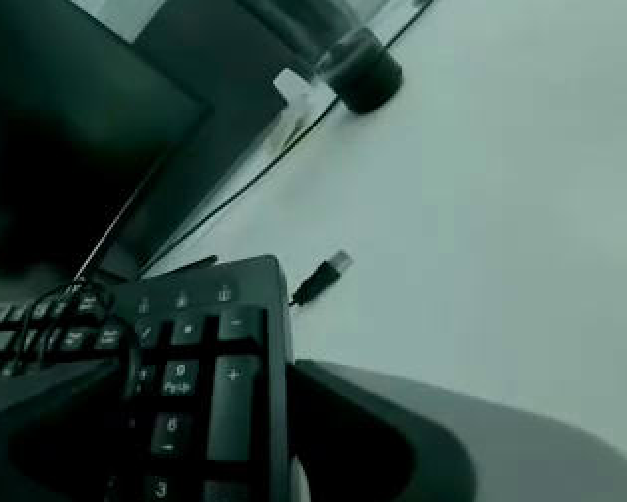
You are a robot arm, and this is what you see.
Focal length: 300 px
[request] Which one is less deep in the scene, the spot at pixel 329,0 or the spot at pixel 259,230?
[reply] The spot at pixel 329,0
[request] Where along the depth axis is the spot at pixel 446,190, counting from the camera? Roughly is fine.
[reply] 199 millimeters
[request] Which one is less deep in the scene, the spot at pixel 361,200 or the spot at pixel 255,66?
[reply] The spot at pixel 361,200
[request] camera to the spot at pixel 363,72 distance pls
Roughly is fine.
[reply] 270 millimeters
[request] How far is the spot at pixel 329,0 from the spot at pixel 363,72? Roughly is fine.
[reply] 73 millimeters
